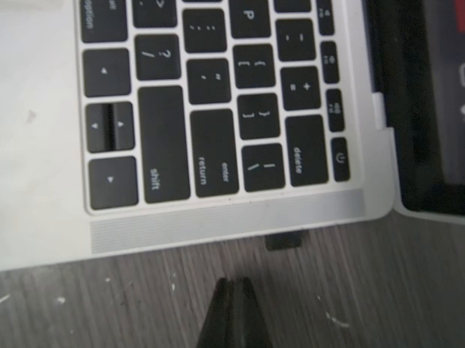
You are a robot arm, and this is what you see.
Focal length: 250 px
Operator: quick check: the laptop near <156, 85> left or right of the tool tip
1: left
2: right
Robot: 1
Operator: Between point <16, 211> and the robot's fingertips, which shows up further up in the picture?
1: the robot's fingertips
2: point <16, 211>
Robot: 2
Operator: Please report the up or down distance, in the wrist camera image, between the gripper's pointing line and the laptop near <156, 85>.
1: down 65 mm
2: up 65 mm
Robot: 2
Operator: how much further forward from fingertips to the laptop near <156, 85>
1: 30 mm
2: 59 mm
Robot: 1
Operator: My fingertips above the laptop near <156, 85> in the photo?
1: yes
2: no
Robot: 2
